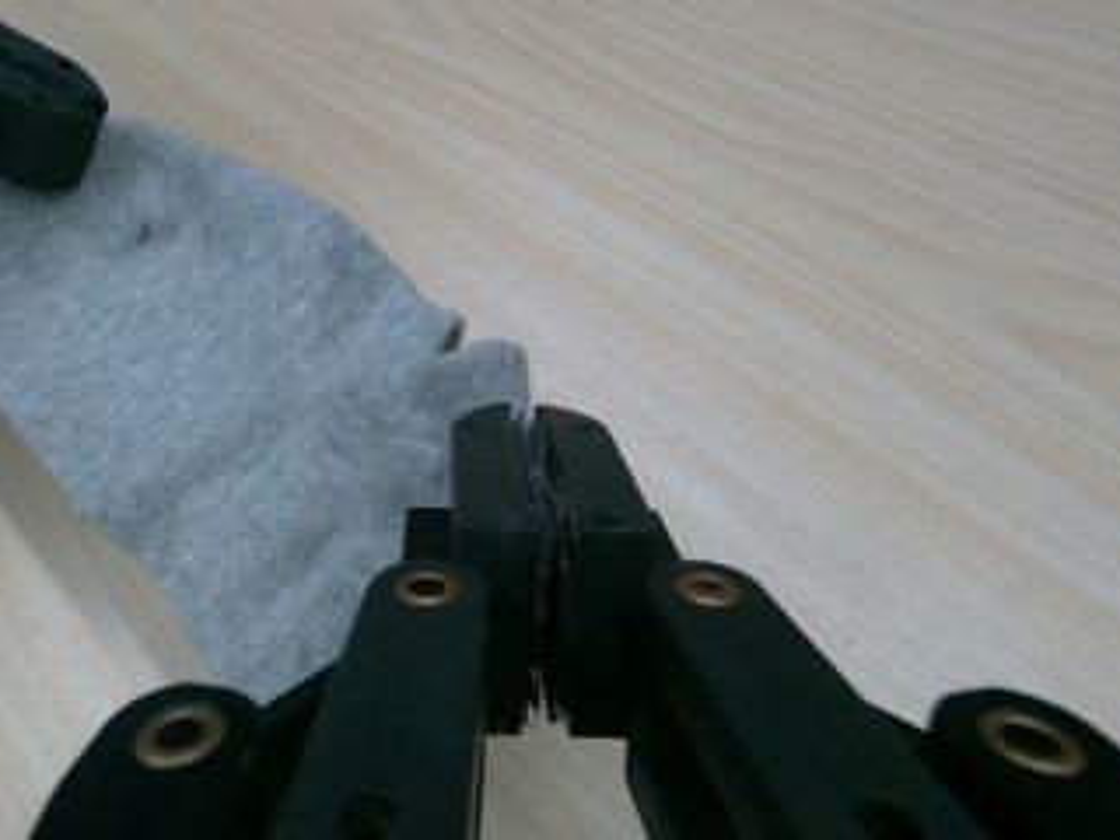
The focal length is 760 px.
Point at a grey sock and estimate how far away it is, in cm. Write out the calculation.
Position in the image: (229, 376)
Opposite edges: (81, 514), (320, 204)
Size in pixels = sqrt((320 - 81)^2 + (514 - 204)^2) = 391 px
True size ≈ 7.4 cm
Depth = focal length * true size / size in pixels = 760 * 7.4 / 391 = 14.4 cm
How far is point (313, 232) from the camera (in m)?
0.153
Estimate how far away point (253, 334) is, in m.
0.150
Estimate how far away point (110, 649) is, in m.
0.164
